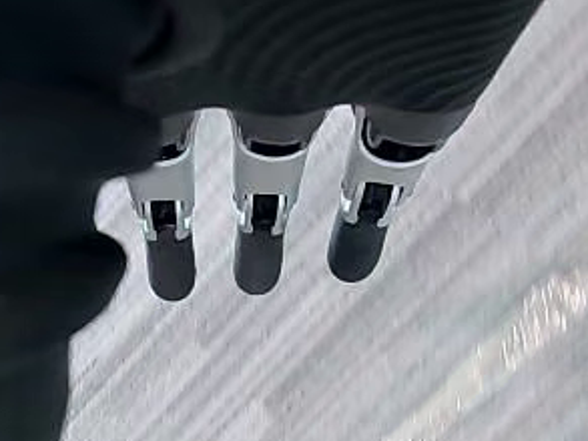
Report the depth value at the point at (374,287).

Its depth is about 24.4 inches.

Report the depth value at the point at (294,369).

Its depth is about 24.3 inches.

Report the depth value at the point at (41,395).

Its depth is about 2.4 inches.

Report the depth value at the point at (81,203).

Its depth is about 2.2 inches.

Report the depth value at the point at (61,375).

Its depth is about 2.5 inches.

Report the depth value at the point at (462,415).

Its depth is about 22.1 inches.

